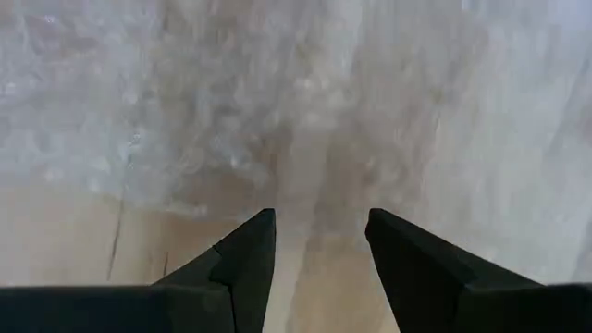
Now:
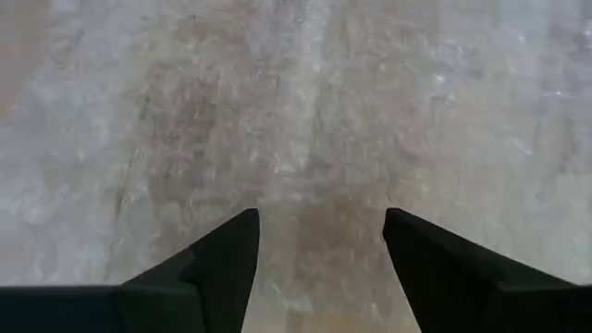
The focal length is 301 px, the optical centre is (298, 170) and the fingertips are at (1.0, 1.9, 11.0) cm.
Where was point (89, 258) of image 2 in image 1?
[106, 168]
